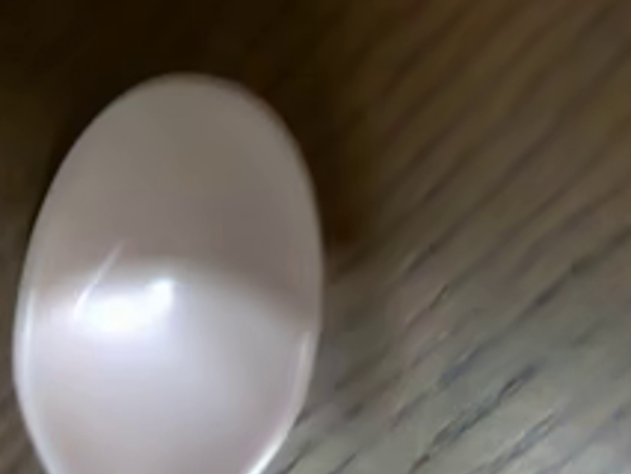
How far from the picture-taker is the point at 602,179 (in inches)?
4.32

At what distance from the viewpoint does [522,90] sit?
4.19 inches

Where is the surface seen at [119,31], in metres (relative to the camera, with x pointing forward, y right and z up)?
(0.102, -0.021, 0.021)

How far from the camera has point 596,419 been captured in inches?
4.67

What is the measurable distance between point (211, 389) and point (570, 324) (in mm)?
42

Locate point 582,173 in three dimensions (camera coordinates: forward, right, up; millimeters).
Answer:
(109, 28, 6)

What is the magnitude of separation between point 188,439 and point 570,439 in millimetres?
46

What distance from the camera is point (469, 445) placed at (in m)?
0.119

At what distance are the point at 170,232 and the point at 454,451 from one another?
0.145 ft

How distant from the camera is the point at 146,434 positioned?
0.373ft

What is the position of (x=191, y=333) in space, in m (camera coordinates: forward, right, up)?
(0.110, -0.015, -0.011)

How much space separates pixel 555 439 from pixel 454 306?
0.072 feet

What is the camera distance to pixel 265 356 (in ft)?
0.368

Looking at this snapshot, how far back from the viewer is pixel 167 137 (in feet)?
0.345

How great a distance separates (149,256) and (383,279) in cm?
2.7

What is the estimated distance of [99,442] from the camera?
114 mm

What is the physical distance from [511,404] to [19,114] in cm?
6.6

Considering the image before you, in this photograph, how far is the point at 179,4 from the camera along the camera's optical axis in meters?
0.101
